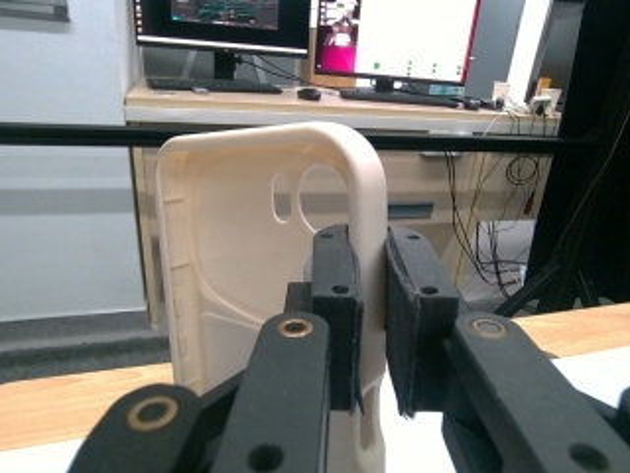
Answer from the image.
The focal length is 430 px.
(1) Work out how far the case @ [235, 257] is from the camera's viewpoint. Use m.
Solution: I'd estimate 0.140 meters.
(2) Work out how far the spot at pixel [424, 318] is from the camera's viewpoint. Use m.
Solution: I'd estimate 0.074 meters.
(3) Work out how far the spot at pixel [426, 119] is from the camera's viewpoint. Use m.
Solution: I'd estimate 1.418 meters.
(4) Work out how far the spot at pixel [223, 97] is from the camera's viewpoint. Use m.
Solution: I'd estimate 1.315 meters.
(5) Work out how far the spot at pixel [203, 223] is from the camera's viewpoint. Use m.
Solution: I'd estimate 0.145 meters.
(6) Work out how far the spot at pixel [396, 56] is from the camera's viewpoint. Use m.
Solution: I'd estimate 1.662 meters.
